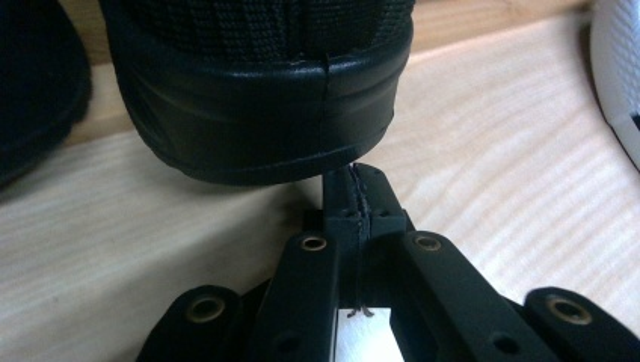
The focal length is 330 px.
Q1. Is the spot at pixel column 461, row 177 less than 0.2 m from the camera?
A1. Yes.

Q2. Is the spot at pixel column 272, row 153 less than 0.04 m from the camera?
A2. No.

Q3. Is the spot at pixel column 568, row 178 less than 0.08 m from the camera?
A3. No.

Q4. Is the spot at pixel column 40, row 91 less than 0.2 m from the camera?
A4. Yes.

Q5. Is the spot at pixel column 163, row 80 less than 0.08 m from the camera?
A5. Yes.

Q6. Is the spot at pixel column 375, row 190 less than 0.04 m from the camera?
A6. No.

